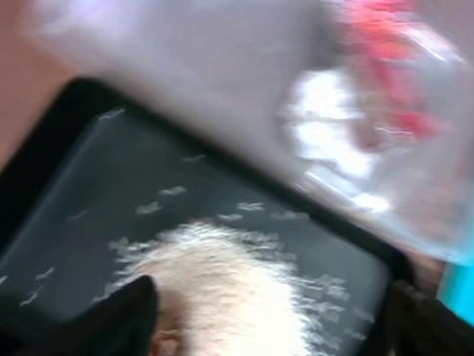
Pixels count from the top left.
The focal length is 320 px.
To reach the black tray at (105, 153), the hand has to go left.
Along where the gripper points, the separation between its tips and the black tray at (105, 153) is 145 mm.
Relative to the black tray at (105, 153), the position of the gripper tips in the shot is lower.
